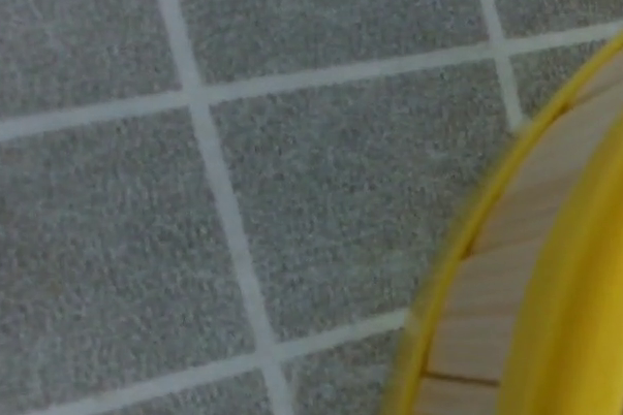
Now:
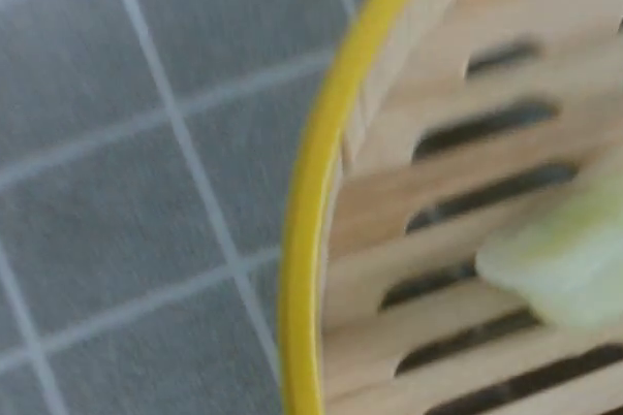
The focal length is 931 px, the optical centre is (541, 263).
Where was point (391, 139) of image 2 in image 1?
hidden
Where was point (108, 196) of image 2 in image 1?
[63, 211]
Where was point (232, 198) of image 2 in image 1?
[274, 243]
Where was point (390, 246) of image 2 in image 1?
hidden
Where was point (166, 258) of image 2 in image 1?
[150, 329]
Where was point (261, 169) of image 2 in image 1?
[326, 202]
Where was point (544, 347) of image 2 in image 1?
out of view
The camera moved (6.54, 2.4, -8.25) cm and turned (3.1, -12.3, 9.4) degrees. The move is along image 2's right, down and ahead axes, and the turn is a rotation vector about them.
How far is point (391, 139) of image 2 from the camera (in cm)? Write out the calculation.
Match in image 1: hidden, so can't triangulate
Estimated depth ≈ 20.2 cm
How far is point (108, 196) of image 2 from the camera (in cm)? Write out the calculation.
Match in image 1: (63, 211)
Lens distortion: small
Without the rotation = (63, 211) rotated by (-3.1, 12.3, -9.4) degrees = (295, 320)
Shift in x = 295 - 108 = 187 px
Pixels from centre = 295 - 541 = -246 px
Depth = (focal length · move right - pixels from centre · move ahead) / shift = (931 · 6.54 - (-246) · (-8.25)) / 187 = (6088.74 - 2029.5) / 187 = 4059.24 / 187 = 21.7 cm
